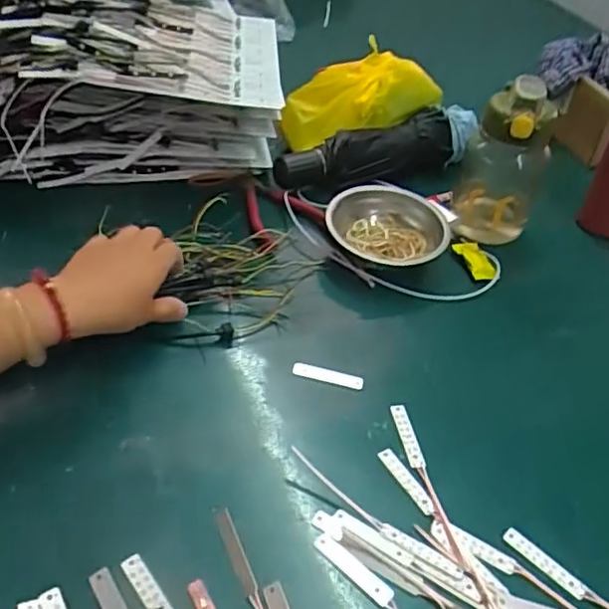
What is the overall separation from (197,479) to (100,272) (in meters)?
0.174

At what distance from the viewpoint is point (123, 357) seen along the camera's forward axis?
526 millimetres

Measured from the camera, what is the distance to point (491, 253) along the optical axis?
67.0 cm

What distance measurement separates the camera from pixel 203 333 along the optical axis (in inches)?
21.57

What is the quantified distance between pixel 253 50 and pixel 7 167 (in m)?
0.299

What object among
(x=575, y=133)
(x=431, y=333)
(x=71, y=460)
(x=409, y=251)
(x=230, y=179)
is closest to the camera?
(x=71, y=460)

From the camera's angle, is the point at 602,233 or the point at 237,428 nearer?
the point at 237,428

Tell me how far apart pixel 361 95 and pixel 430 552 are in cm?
51.0

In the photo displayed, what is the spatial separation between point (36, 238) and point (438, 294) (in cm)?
45.3

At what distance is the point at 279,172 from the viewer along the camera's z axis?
0.718 metres

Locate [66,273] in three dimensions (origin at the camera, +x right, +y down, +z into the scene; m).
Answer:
(-0.181, -0.024, 0.472)

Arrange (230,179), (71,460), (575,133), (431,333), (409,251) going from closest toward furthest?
(71,460) < (431,333) < (409,251) < (230,179) < (575,133)

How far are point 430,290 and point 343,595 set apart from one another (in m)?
0.321

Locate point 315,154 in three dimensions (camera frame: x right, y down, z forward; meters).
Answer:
(0.013, -0.170, 0.707)

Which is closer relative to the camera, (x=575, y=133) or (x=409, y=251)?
(x=409, y=251)

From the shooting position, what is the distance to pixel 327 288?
2.015 ft

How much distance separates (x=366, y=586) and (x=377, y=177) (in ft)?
1.549

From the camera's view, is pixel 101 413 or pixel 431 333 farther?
pixel 431 333

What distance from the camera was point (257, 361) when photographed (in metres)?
0.544

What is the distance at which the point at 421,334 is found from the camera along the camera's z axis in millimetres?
575

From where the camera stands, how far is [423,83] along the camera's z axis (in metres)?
0.744

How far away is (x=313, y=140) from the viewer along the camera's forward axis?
29.95 inches

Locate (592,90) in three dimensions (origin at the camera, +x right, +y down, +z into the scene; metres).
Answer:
(0.364, -0.271, 0.785)
